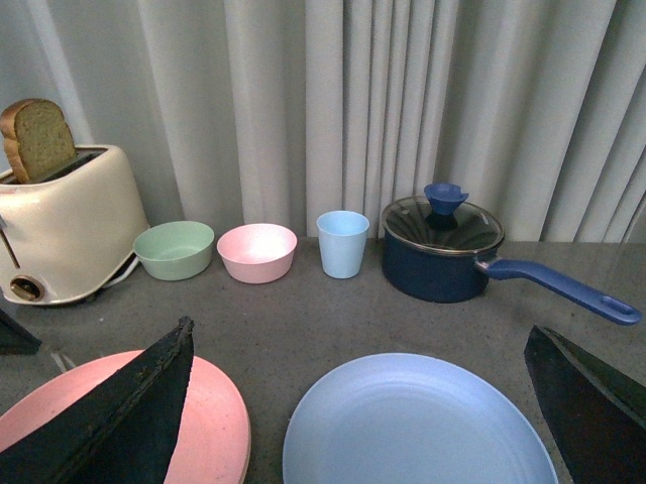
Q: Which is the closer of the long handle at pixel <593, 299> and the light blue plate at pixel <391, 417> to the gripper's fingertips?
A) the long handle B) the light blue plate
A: B
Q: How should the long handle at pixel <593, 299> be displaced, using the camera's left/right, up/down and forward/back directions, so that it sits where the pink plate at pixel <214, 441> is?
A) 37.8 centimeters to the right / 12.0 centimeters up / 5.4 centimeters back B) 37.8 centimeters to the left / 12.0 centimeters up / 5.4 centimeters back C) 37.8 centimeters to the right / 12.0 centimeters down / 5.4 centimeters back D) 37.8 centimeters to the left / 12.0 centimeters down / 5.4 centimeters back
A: D
